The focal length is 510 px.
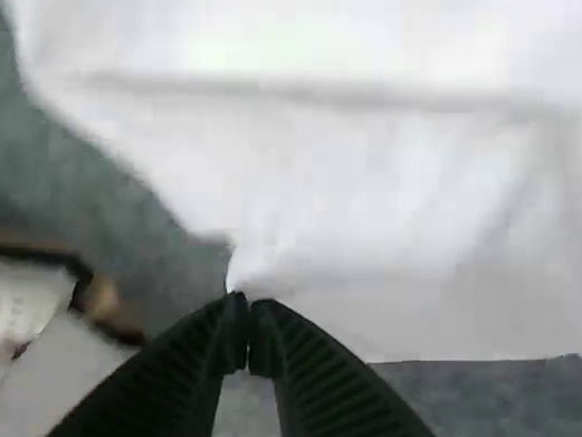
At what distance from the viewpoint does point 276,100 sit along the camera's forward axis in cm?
15.9

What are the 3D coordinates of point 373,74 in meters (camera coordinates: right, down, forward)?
(0.024, -0.042, 0.148)

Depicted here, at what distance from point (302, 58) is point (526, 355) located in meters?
0.140

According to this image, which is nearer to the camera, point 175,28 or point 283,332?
point 283,332

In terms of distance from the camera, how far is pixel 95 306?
236mm

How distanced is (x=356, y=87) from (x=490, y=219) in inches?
2.41

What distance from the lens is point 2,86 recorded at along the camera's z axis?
0.572 feet

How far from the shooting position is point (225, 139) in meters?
0.169

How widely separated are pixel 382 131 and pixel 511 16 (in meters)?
0.045

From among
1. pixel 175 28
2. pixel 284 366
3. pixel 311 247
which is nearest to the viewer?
pixel 284 366

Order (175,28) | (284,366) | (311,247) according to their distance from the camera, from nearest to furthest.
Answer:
(284,366), (175,28), (311,247)

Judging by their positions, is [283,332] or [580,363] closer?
[283,332]

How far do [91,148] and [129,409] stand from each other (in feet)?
0.395

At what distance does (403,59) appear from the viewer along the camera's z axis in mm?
144

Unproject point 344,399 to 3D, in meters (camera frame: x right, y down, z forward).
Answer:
(0.010, 0.034, 0.095)

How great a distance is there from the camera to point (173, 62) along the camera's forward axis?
0.519ft

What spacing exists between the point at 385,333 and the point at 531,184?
8.2cm

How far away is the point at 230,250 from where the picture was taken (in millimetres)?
198

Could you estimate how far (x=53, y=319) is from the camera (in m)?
0.221

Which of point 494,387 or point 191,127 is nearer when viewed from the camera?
point 191,127

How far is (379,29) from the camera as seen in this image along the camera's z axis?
0.141 metres

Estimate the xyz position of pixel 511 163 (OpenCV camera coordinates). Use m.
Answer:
(0.065, -0.016, 0.154)

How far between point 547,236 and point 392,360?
0.269 feet
